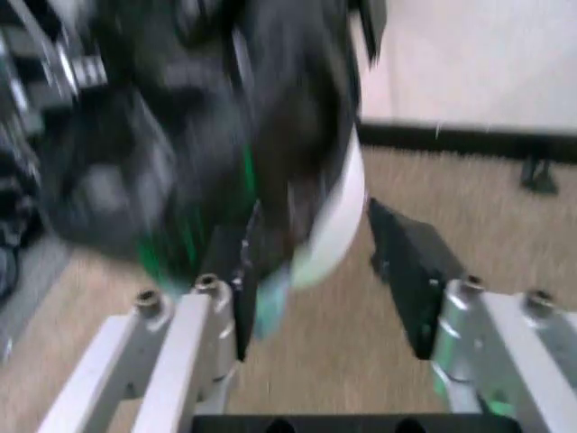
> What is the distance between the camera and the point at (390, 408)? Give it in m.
Roughly 0.377 m.
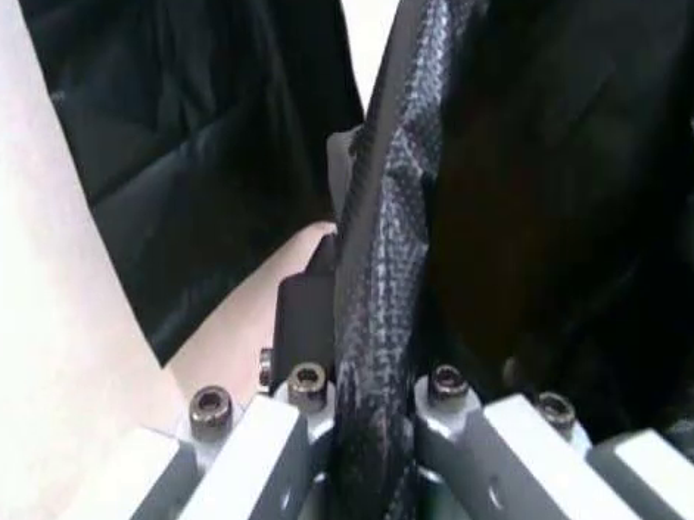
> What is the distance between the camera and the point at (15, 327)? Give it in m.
Roughly 0.382 m.
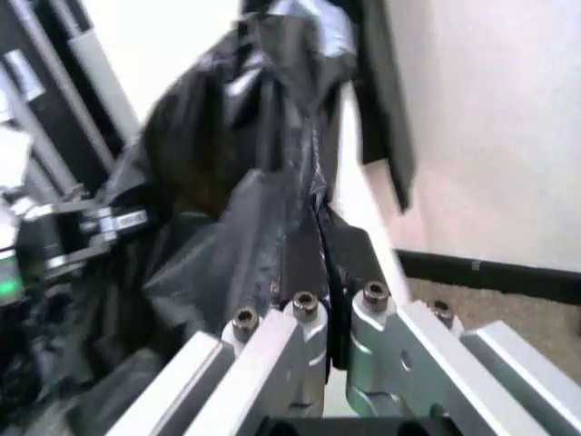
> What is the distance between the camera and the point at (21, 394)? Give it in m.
Roughly 0.671 m.
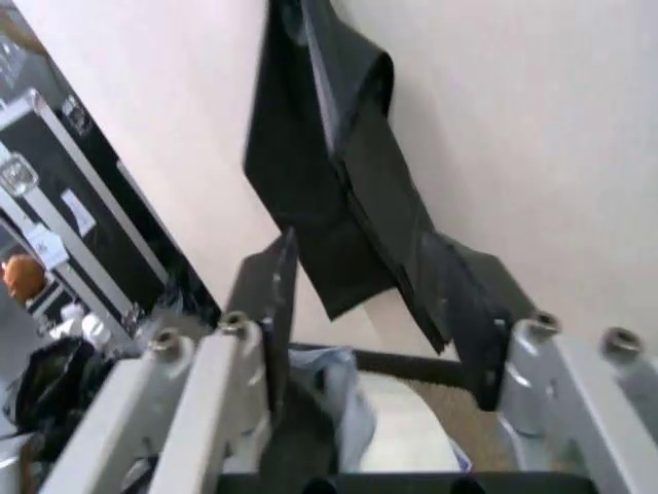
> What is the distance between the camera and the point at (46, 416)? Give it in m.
Roughly 1.070 m.
